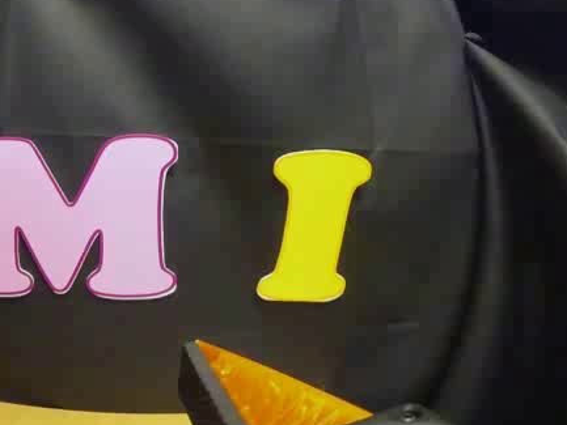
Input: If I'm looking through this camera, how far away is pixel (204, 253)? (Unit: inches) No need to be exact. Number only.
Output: 27
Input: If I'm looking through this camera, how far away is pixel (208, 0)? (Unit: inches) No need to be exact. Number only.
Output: 23
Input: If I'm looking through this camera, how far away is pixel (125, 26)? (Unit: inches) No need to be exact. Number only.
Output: 22
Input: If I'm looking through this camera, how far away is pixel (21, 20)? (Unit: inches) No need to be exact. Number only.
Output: 19
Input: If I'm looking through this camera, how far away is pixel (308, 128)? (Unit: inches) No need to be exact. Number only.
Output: 27
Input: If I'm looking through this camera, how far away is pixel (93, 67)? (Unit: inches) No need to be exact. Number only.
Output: 22
